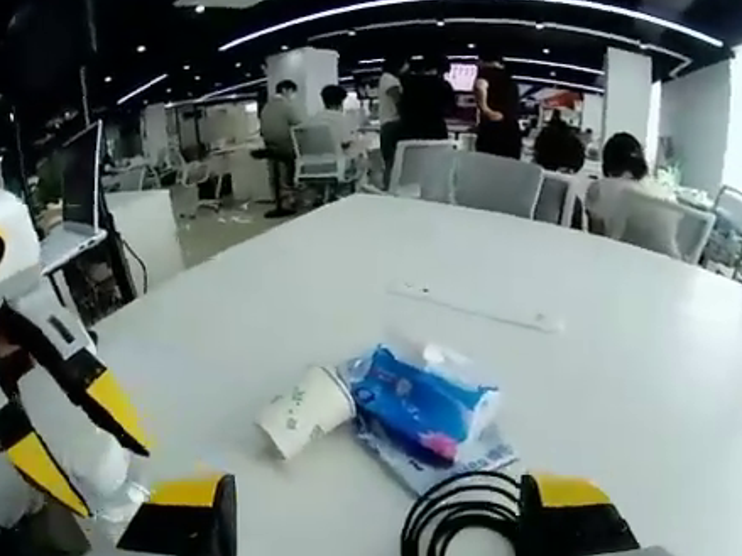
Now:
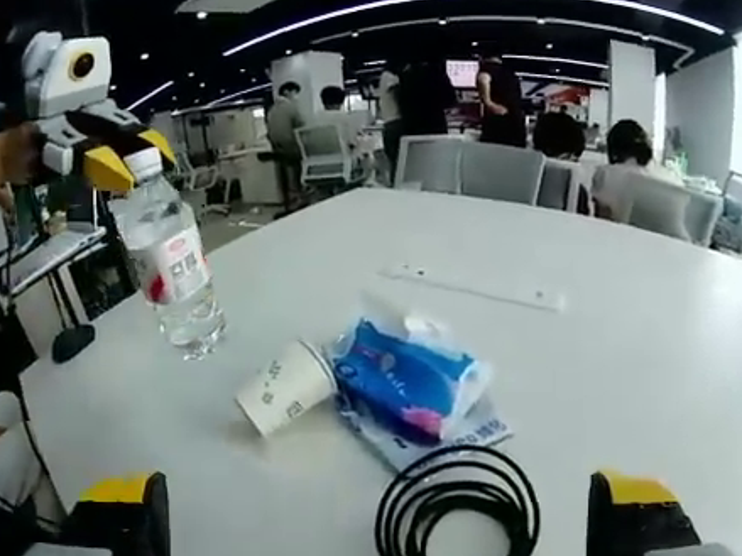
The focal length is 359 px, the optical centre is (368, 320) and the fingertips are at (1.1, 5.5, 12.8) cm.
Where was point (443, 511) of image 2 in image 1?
[458, 528]
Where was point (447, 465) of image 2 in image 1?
[462, 488]
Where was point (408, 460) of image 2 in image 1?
[426, 482]
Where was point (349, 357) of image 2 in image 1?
[365, 381]
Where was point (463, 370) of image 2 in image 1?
[478, 401]
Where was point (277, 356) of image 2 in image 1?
[299, 382]
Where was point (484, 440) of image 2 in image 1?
[494, 463]
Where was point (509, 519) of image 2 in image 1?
[515, 536]
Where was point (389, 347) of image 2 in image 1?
[406, 374]
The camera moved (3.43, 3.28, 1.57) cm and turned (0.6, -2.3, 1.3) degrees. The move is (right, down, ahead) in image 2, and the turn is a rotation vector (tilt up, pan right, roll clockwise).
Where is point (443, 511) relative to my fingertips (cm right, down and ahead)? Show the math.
In image 1: (458, 528)
Lens distortion: too large to triangulate
Estimated depth ~ 24.4 cm
Right of the camera ~ 5.8 cm
Down from the camera ~ 14.7 cm
From the fingertips = (right, down, depth) - fingertips = (5.8, 14.7, 24.4) - (1.1, 5.5, 12.8) = (4.7, 9.2, 11.6) cm
If I closed now, would that point be between the fingertips? no
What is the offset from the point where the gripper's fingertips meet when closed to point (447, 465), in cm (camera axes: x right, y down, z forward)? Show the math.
In image 1: (462, 488)
Lens distortion: too large to triangulate
Estimated depth ~ 26.2 cm
Right of the camera ~ 6.2 cm
Down from the camera ~ 11.5 cm
From the fingertips = (right, down, depth) - fingertips = (6.2, 11.5, 26.2) - (1.1, 5.5, 12.8) = (5.1, 6.0, 13.4) cm
If I closed now, would that point be between the fingertips? no
